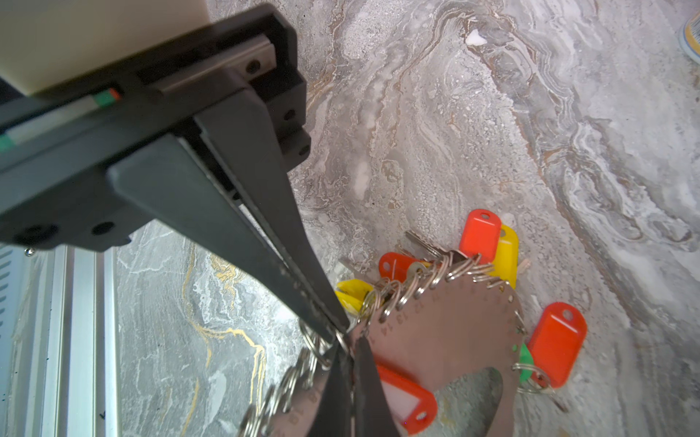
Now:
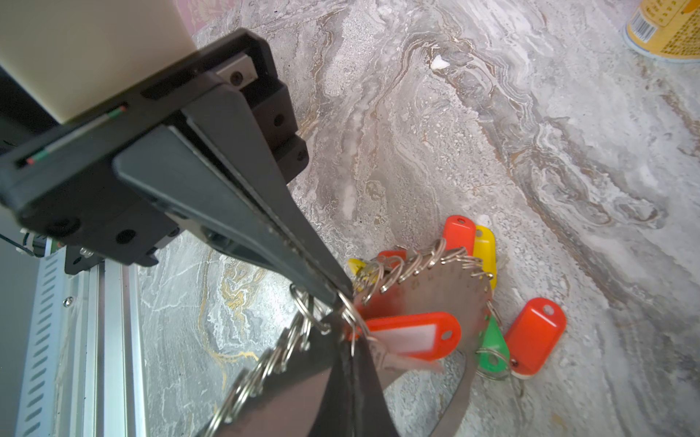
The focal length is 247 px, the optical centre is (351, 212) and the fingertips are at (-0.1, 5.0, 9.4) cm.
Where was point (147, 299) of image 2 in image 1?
[125, 258]
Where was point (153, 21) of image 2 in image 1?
out of view
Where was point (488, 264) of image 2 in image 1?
[508, 268]
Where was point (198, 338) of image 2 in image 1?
[181, 308]
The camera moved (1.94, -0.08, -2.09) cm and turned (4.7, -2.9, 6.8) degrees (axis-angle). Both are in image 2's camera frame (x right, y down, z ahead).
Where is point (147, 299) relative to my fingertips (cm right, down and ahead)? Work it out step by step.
In image 1: (125, 258)
Lens distortion: small
Without the rotation = (125, 258) rotated by (-4.7, 2.9, -6.8) degrees = (150, 302)
Shift in x = 150 − 147 = 3 px, too small to triangulate
Estimated depth ≈ 24.4 cm
Right of the camera ≈ -20.3 cm
Down from the camera ≈ 8.1 cm
From the fingertips = (right, down, depth) − fingertips = (-20.3, 8.1, 24.4) − (-0.1, 5.0, 9.4) = (-20.2, 3.1, 15.0) cm
Between the fingers? no
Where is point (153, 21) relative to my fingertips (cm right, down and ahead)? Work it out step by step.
In image 1: out of view, so can't triangulate
Estimated depth ≈ 8.4 cm
Right of the camera ≈ -6.8 cm
Down from the camera ≈ -6.1 cm
From the fingertips = (right, down, depth) − fingertips = (-6.8, -6.1, 8.4) − (-0.1, 5.0, 9.4) = (-6.7, -11.1, -1.0) cm
Between the fingers? no
